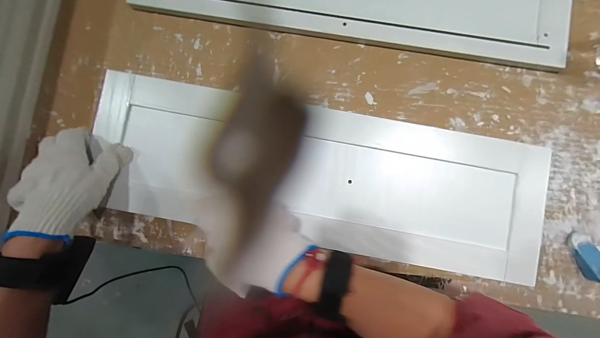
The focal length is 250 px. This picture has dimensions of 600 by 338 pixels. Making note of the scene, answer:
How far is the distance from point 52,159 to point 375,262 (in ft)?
1.309

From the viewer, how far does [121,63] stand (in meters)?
0.343

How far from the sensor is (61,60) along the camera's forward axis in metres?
0.332

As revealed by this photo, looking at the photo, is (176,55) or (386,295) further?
(176,55)

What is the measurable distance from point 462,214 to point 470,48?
231 millimetres

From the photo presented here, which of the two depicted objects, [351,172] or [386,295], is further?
[351,172]

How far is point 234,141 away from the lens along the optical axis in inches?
13.35

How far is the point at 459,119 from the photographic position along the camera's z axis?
344 mm

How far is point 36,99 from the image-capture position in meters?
0.322

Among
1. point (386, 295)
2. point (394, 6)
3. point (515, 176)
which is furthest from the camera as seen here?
point (394, 6)

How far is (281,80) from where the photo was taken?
1.127 feet

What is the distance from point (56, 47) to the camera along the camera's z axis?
0.328 metres

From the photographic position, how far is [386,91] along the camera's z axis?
347mm

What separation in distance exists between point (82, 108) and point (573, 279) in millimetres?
689

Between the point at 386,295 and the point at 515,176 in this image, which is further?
the point at 515,176

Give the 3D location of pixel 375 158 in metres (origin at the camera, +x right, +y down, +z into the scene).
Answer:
(0.102, -0.014, 0.337)

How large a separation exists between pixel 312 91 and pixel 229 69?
0.120 m

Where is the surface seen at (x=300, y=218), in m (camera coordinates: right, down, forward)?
(0.001, 0.063, 0.324)

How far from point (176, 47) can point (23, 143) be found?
0.783 ft

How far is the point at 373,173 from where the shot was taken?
0.337m

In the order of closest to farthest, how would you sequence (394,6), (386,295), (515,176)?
1. (386,295)
2. (515,176)
3. (394,6)

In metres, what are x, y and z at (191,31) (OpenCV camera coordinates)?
(-0.150, -0.189, 0.348)

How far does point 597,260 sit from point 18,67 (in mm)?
731
